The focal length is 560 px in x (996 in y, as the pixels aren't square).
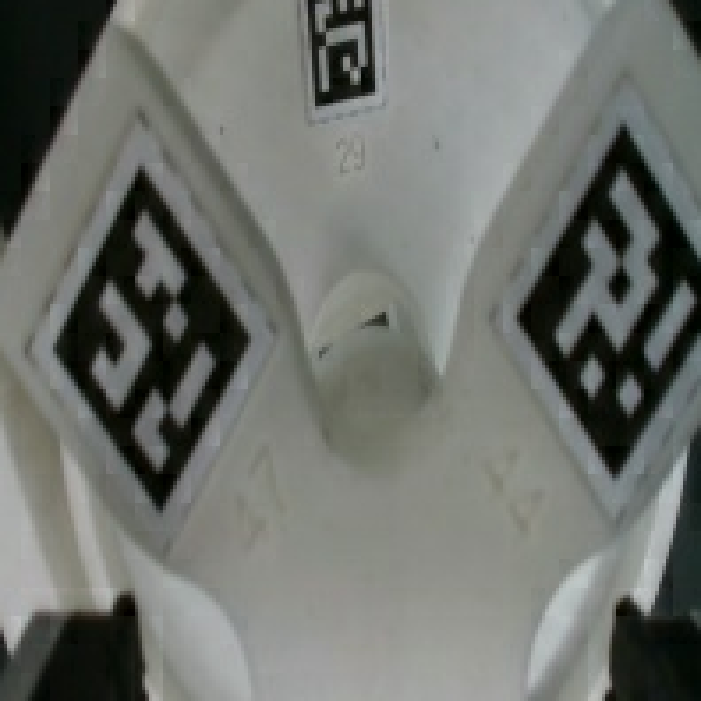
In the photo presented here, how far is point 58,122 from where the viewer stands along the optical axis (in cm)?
18.4

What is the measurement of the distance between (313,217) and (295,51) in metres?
0.030

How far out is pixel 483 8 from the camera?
6.90 inches

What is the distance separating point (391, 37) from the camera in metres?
0.177

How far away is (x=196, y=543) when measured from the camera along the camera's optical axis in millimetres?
85

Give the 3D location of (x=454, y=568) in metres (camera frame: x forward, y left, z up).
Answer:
(0.085, -0.016, -0.019)

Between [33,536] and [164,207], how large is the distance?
0.131 metres

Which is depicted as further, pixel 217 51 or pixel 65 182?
pixel 217 51

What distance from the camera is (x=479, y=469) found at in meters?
0.083

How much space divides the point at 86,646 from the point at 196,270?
32 mm

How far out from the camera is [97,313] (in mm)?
81

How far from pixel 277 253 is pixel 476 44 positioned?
0.241 feet

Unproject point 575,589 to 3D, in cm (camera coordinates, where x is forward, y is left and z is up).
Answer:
(19.9, -7.9, -4.7)

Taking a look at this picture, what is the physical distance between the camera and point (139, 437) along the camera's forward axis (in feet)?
0.273

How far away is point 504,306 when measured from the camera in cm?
8.0

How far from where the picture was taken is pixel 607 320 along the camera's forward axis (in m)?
0.079

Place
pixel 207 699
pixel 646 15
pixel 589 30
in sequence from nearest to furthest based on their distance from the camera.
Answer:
pixel 646 15 < pixel 589 30 < pixel 207 699

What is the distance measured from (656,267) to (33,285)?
0.291 ft

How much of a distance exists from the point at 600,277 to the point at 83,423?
0.076 meters

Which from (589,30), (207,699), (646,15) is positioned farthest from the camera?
(207,699)

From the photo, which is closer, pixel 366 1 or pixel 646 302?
pixel 646 302

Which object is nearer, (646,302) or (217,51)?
(646,302)

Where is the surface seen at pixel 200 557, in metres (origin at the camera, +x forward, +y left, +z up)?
(0.086, 0.023, -0.018)
